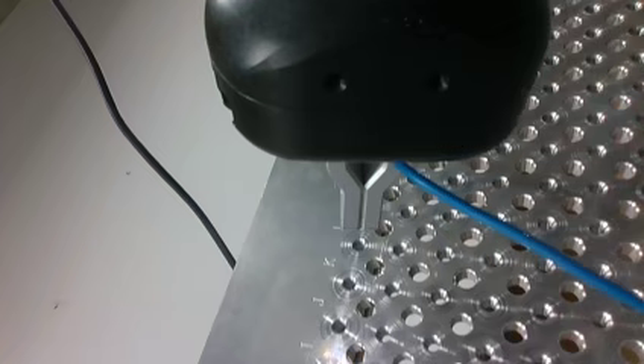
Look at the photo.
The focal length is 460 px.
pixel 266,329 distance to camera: 211 millimeters.
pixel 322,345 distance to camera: 200 millimeters.
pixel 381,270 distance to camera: 210 millimeters.
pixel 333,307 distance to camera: 208 millimeters.
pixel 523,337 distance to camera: 181 millimeters.
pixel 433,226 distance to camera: 215 millimeters.
